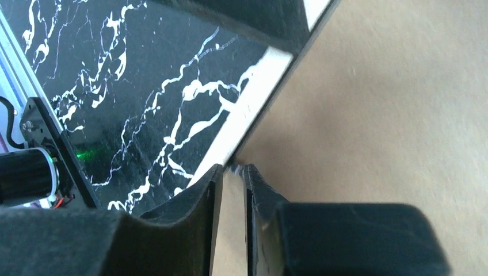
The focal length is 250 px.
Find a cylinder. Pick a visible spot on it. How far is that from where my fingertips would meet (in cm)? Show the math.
Where the fingertips would meet: at (231, 170), depth ≈ 14.9 cm
Cylinder: at (29, 176), depth ≈ 27.5 cm
Ahead = object depth - fingertip depth = 27.5 - 14.9 = 12.6 cm
Right of the fingertips ≈ -23.2 cm
Down from the fingertips ≈ 2.3 cm
Total distance = √(ahead² + right² + down²) = √(12.6² + (-23.2)² + 2.3²) = 26.5 cm
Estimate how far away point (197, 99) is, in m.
0.19
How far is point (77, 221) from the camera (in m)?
0.03
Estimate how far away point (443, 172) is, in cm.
10.8
